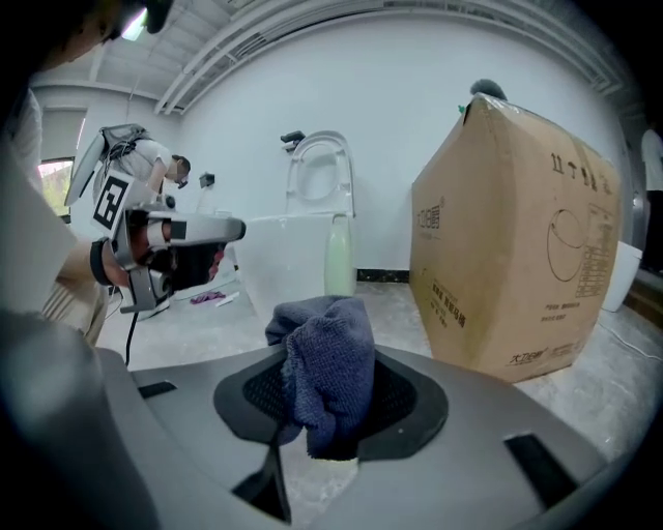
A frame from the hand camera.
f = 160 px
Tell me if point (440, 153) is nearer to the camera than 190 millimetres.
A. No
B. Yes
A. No
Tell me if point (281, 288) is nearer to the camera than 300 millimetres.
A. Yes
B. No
B. No
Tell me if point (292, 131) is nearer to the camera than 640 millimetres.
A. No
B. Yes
A. No
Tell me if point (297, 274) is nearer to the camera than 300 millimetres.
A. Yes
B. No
B. No
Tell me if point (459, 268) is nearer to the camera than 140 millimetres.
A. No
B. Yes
A. No
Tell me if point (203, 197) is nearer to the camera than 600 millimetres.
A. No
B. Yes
A. No
